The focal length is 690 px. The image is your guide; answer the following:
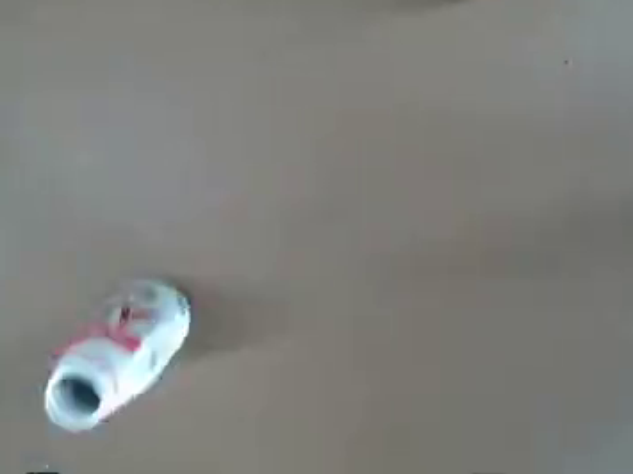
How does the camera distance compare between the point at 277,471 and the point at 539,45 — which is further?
the point at 277,471

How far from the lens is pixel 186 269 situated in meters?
0.583

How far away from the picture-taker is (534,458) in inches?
23.86

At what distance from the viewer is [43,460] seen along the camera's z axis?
60.5 cm

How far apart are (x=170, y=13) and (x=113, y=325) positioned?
0.846 ft

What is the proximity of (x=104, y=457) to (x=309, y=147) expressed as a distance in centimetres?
32.7

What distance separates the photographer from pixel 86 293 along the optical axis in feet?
1.920

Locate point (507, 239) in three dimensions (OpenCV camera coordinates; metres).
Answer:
(0.159, 0.003, 0.581)

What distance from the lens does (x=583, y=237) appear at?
0.581m

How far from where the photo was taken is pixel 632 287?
58.7 centimetres

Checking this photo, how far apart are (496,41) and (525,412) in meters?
0.315

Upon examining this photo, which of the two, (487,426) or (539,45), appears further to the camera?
(487,426)

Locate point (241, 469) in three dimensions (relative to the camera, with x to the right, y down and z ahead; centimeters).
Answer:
(-6.7, 20.7, 60.7)

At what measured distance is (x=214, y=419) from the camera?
1.969 ft

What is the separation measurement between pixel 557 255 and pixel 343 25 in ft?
0.851

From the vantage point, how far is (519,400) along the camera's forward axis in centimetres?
59.9

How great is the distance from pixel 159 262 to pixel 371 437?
23.9cm

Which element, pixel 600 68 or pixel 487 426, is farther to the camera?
pixel 487 426

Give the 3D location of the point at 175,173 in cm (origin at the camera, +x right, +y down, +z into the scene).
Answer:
(-11.6, -5.2, 57.2)

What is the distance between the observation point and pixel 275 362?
1.948ft

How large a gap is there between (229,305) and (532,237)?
26.1 centimetres
